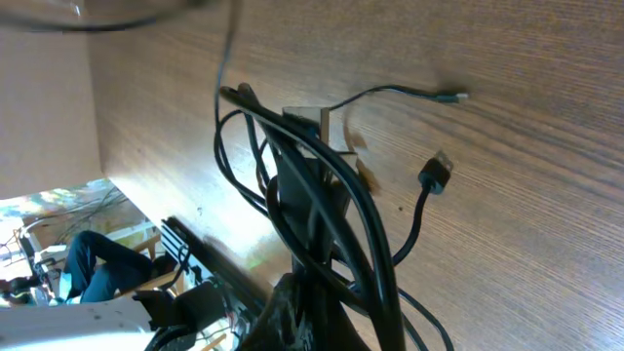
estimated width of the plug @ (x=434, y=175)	23 millimeters.
